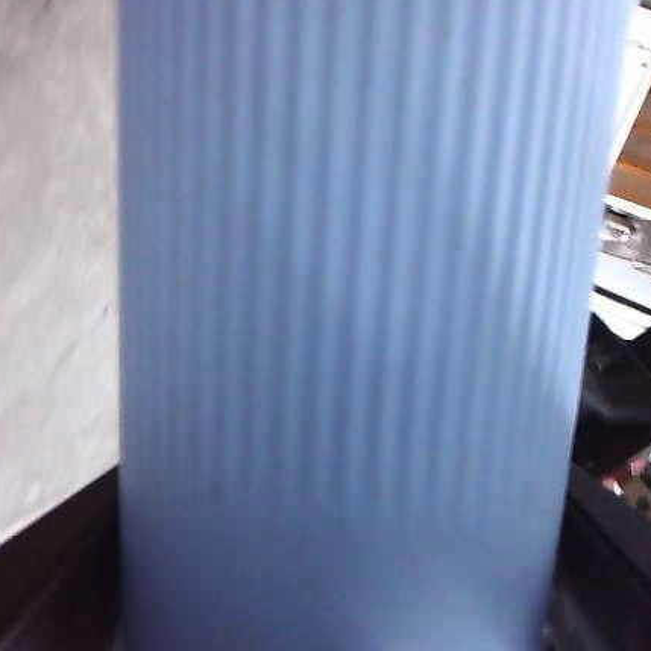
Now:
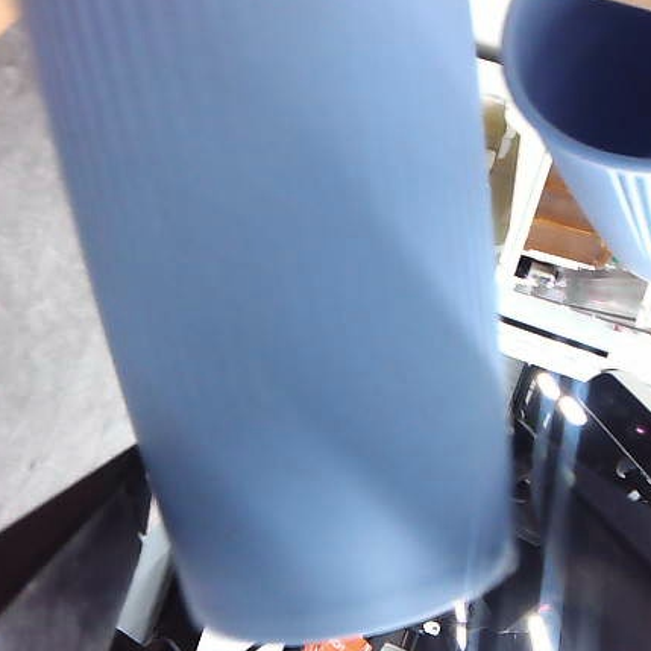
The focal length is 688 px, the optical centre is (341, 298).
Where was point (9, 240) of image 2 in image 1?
[99, 60]
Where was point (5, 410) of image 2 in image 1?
[84, 244]
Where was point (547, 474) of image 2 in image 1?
on the gripper
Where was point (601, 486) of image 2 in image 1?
on the gripper
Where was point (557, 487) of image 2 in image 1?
on the gripper
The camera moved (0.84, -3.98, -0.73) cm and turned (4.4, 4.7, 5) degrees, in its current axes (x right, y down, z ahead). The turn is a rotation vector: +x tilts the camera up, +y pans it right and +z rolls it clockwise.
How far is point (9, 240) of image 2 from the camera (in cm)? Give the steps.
Match in image 1: (99, 60)
Lens distortion: small
Corrected for the turn = (99, 60) rotated by (-4.4, -4.7, -5) degrees = (22, 135)
Disparity in y = 135 - 240 = -105 px
Pixels from centre = 135 - 298 = -163 px
Depth = (focal length * move down - pixels from centre * move ahead) / disparity = (688 * (-3.98) - (-163) * (-0.73)) / (-105) = (-2738.24 - 118.99) / (-105) = -2857.23 / (-105) = 27.2 cm
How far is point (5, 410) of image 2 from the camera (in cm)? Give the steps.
Match in image 1: (84, 244)
Lens distortion: small
Corrected for the turn = (84, 244) rotated by (-4.4, -4.7, -5) degrees = (17, 322)
Disparity in y = 322 - 410 = -88 px
Pixels from centre = 322 - 298 = 24 px
Depth = (focal length * move down - pixels from centre * move ahead) / disparity = (688 * (-3.98) - 24 * (-0.73)) / (-88) = (-2738.24 - (-17.52)) / (-88) = -2720.72 / (-88) = 30.9 cm
